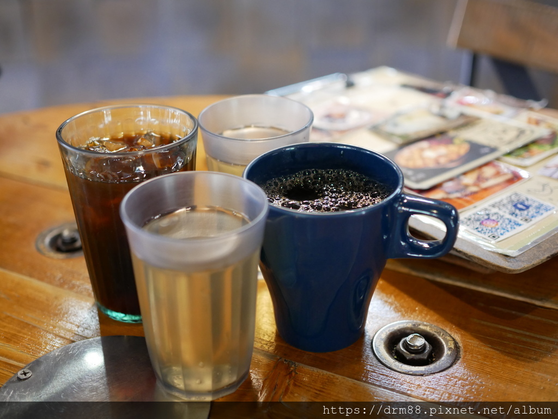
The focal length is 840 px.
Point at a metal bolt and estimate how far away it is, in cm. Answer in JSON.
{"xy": [413, 350], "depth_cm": 48.4}
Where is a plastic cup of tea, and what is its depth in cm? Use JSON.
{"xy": [198, 277], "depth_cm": 40.8}
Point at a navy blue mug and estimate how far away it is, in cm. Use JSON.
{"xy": [336, 245], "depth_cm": 44.0}
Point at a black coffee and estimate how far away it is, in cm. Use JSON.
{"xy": [325, 190], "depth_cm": 48.6}
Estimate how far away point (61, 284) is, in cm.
54.7
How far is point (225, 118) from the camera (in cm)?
54.2
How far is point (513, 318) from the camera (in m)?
0.510
